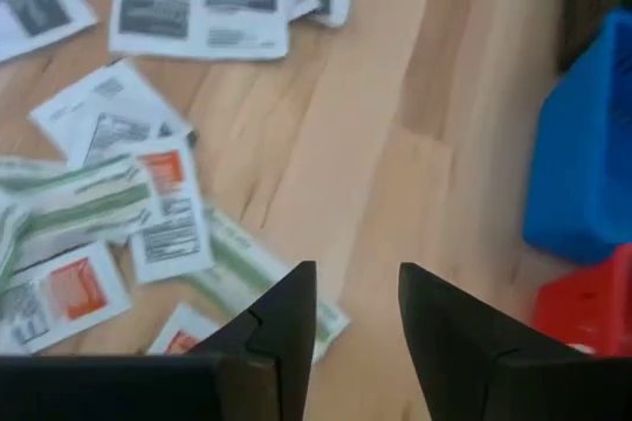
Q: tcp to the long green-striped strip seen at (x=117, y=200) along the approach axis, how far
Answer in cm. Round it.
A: ~6 centimetres.
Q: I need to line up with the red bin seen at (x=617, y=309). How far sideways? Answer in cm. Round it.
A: 10 centimetres to the right.
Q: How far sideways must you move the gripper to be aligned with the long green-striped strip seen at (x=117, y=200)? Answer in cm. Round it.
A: 10 centimetres to the left.
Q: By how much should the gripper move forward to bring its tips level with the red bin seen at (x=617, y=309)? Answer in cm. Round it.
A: ~2 centimetres.
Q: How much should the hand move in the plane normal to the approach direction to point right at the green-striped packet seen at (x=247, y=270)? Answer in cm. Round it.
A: 4 centimetres to the left, then 3 centimetres down.
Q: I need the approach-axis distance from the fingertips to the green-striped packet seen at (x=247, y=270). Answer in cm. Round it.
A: ~6 centimetres.
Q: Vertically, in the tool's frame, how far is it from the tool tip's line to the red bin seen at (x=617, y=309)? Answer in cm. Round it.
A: 3 centimetres down.
